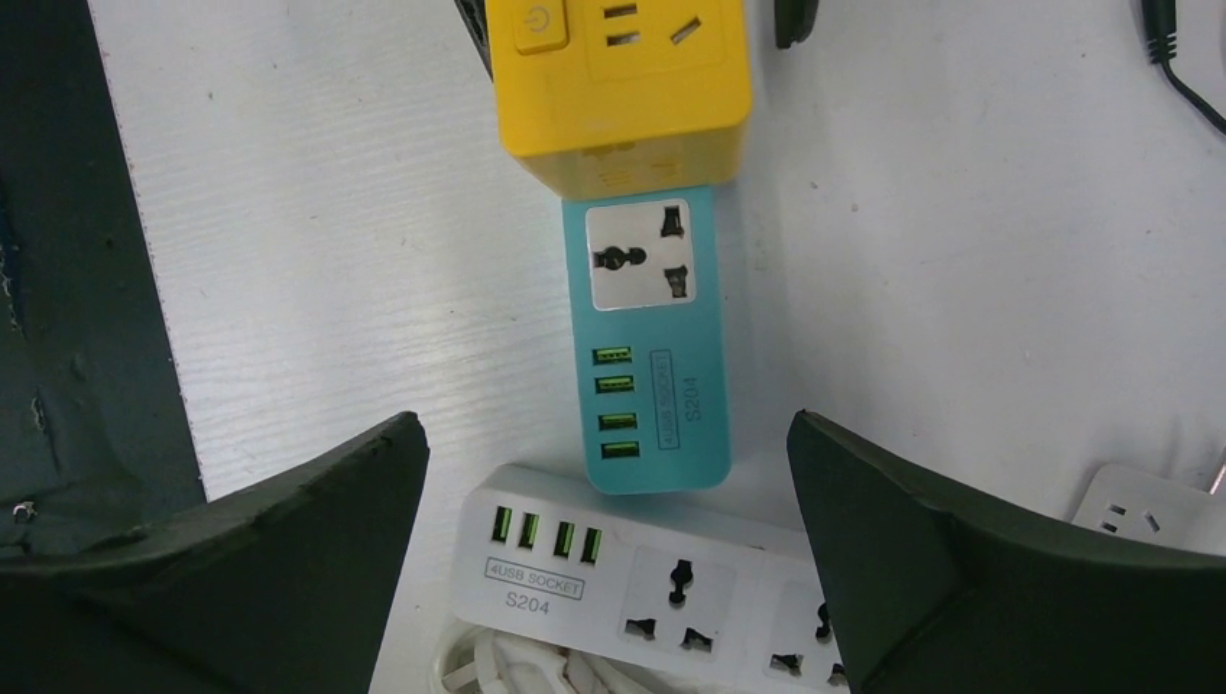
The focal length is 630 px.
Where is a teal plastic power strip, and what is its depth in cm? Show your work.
Position in the image: (641, 237)
Edge pixels: (576, 348), (721, 336)
Size in pixels = √((721 - 576)² + (348 - 336)²) = 145 px
Actual size ≈ 4.7 cm
Depth = focal length · actual size / size in pixels = 630 · 4.7 / 145 = 20.4 cm
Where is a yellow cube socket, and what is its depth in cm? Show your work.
Position in the image: (623, 90)
Edge pixels: (498, 99), (751, 99)
Size in pixels = 751 - 498 = 253 px
Actual size ≈ 5.7 cm
Depth = focal length · actual size / size in pixels = 630 · 5.7 / 253 = 14.2 cm
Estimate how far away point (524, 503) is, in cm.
21.0
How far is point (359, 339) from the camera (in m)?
0.242
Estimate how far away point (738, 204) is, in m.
0.227
